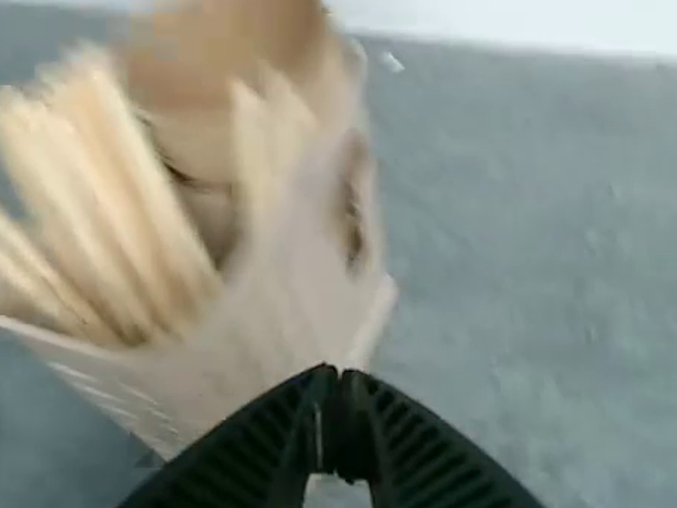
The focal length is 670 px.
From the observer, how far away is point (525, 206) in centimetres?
37.6

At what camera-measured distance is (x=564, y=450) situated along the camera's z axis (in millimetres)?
296

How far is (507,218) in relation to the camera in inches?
14.67

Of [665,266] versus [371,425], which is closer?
[371,425]

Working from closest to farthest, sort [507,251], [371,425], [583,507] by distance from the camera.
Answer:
[371,425] → [583,507] → [507,251]

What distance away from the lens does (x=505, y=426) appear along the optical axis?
306 millimetres

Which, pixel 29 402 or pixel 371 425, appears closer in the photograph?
pixel 371 425

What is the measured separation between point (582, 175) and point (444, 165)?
0.080 metres

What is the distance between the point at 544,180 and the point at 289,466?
1.047 feet

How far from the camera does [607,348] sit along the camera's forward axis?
0.320 metres

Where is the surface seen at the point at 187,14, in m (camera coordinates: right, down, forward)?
(-0.055, -0.088, 0.252)

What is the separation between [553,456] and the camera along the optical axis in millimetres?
295

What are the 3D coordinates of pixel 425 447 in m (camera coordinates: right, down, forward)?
(0.013, 0.029, 0.101)

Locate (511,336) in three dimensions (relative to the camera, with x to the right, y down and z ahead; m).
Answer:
(0.086, 0.041, 0.331)

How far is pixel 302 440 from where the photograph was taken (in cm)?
11.0

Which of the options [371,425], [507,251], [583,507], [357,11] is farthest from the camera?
[357,11]

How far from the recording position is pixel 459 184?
0.391 metres

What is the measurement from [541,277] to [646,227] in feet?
0.218

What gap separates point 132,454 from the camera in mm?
324

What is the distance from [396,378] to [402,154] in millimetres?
149

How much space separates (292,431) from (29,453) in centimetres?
27.2

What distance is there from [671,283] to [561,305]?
0.058 m

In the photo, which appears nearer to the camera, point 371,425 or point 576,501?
point 371,425
